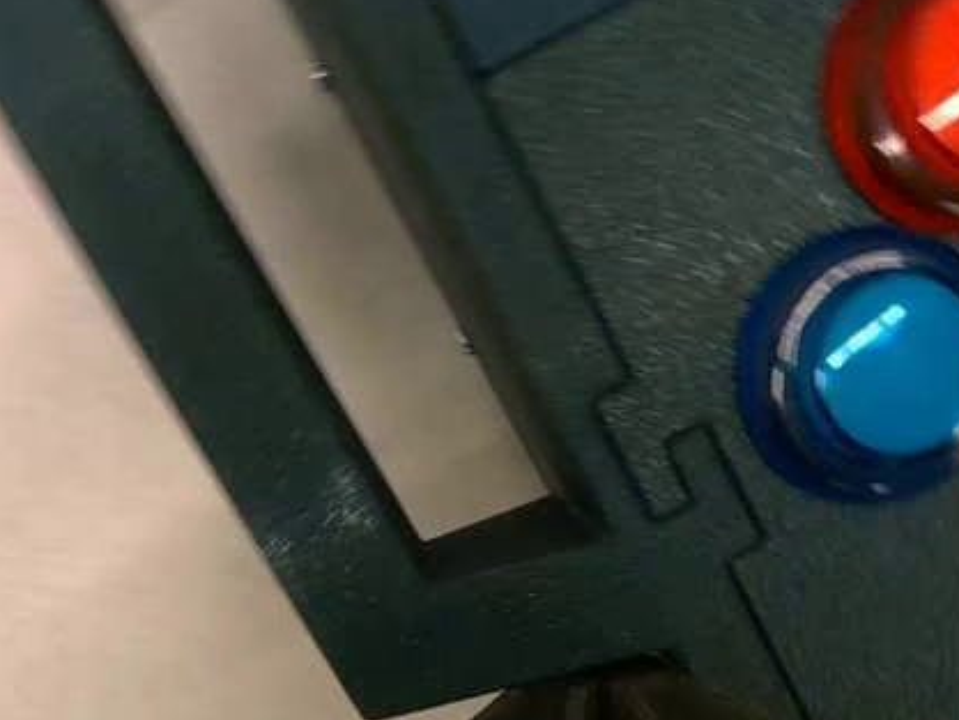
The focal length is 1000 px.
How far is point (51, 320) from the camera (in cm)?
19.4
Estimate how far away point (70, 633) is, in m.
0.202
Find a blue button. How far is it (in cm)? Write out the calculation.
Pixel: (904, 364)
Endpoints: (882, 451), (921, 275)
Span in the image = √((921 - 882)² + (451 - 275)²) = 180 px
Real span ≈ 2.1 cm
Depth = focal length · real span / span in the image = 1000 · 2.1 / 180 = 11.7 cm
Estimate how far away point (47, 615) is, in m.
0.201
